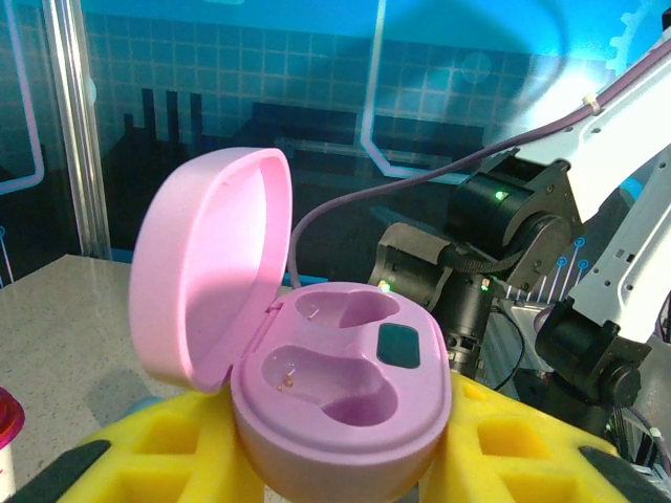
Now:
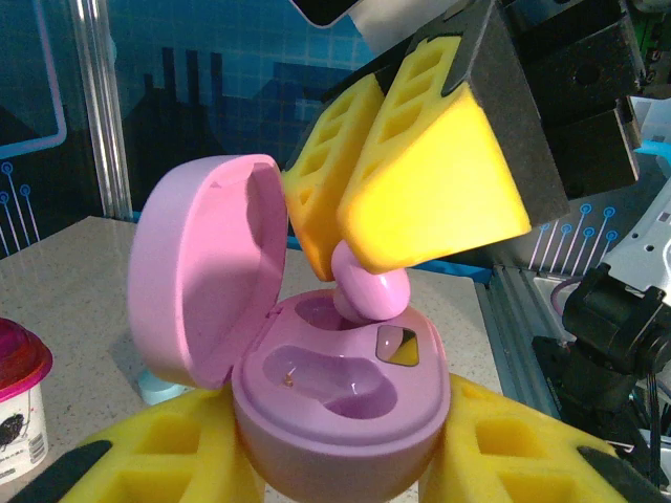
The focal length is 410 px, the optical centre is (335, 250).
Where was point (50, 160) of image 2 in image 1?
[27, 200]
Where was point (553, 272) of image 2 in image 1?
[529, 301]
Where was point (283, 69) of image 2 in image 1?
[262, 109]
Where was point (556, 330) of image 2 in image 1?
[534, 361]
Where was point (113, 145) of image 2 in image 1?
[92, 182]
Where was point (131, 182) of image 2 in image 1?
[110, 219]
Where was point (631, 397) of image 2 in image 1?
[608, 427]
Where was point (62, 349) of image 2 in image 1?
[35, 399]
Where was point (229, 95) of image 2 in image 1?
[208, 134]
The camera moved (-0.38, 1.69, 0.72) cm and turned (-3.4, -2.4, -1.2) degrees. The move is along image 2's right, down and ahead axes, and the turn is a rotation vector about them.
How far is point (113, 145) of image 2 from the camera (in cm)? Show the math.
Same point in image 1: (92, 182)
Lens distortion: small
Without the rotation = (92, 182) rotated by (3.4, 2.4, 1.2) degrees = (114, 154)
Shift in y = 154 - 145 = 9 px, too small to triangulate
Estimated depth ≈ 74.1 cm
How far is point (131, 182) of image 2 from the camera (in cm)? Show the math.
Same point in image 1: (110, 219)
Lens distortion: small
Without the rotation = (110, 219) rotated by (3.4, 2.4, 1.2) degrees = (131, 191)
Shift in y = 191 - 182 = 9 px, too small to triangulate
Estimated depth ≈ 79.1 cm
